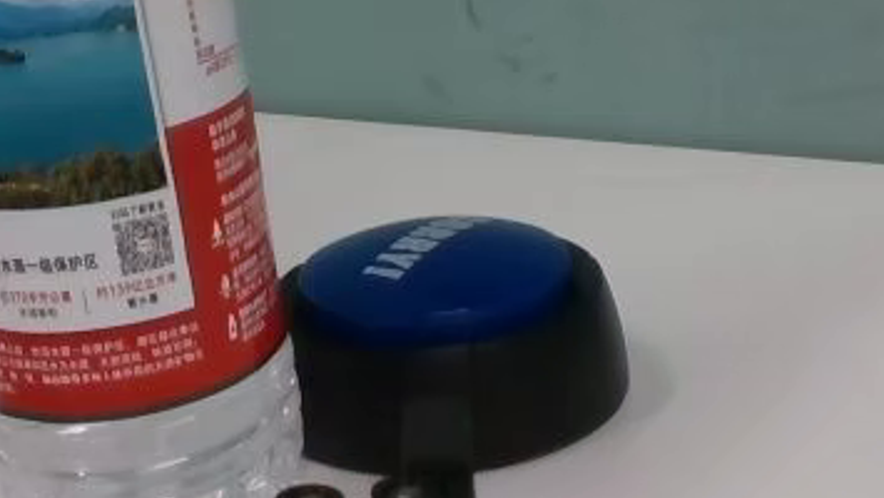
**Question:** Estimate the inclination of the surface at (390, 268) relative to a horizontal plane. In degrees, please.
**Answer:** 8

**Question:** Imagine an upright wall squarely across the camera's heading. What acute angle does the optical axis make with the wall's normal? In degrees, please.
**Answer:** 20

